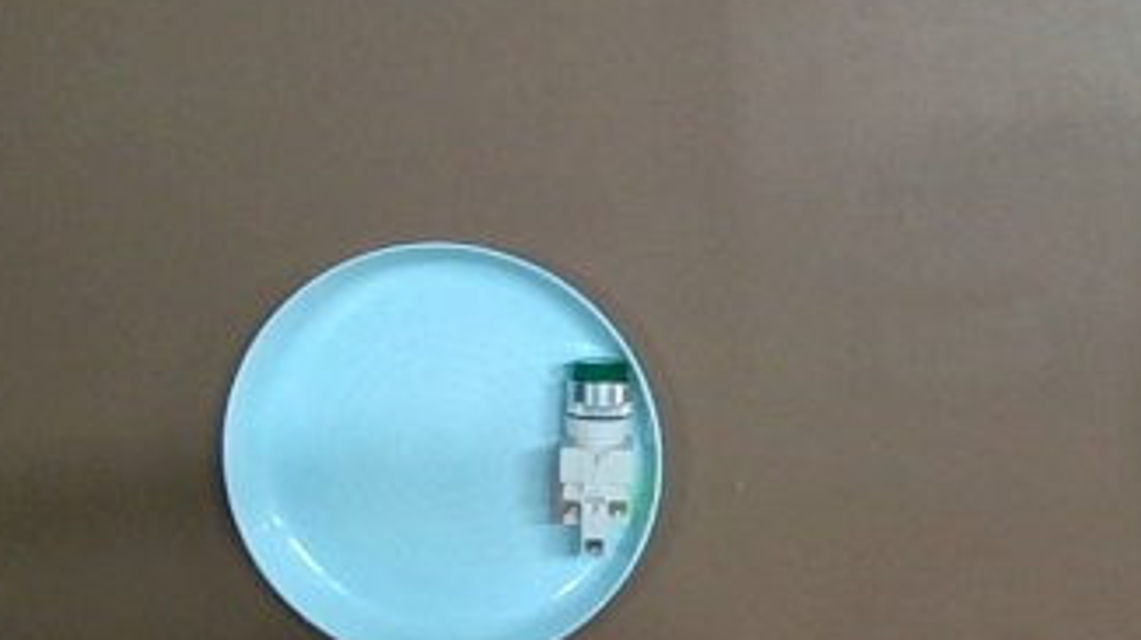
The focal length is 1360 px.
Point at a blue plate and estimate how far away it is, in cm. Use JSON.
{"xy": [393, 414], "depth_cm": 58.7}
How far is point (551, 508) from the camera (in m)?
0.595
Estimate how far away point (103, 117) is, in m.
0.562
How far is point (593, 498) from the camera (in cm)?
55.9
